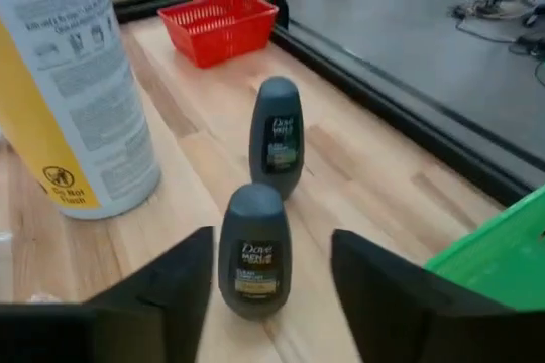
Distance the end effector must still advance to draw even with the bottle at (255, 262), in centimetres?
Approx. 5 cm
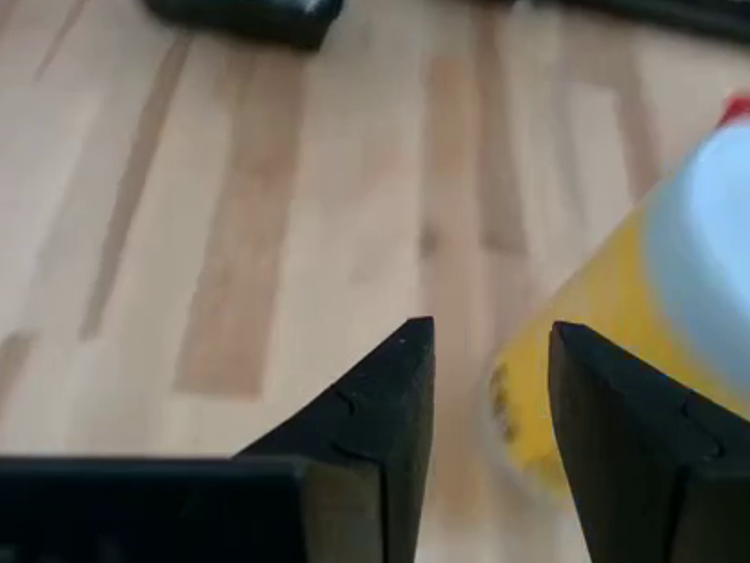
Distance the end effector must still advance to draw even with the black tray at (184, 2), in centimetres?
Approx. 35 cm
